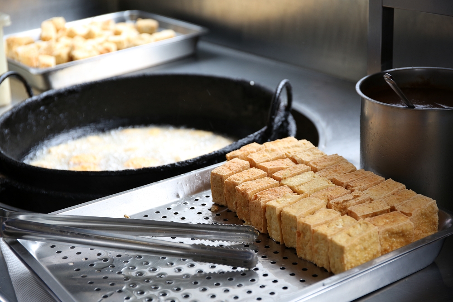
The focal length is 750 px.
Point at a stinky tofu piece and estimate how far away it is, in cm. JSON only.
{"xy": [325, 237], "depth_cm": 75.8}
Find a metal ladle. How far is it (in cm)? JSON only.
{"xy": [397, 90], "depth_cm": 84.8}
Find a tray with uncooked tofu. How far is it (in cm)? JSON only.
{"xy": [107, 55], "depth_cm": 144.4}
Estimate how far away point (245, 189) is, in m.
0.850
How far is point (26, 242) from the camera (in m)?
0.823
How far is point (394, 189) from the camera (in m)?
0.831
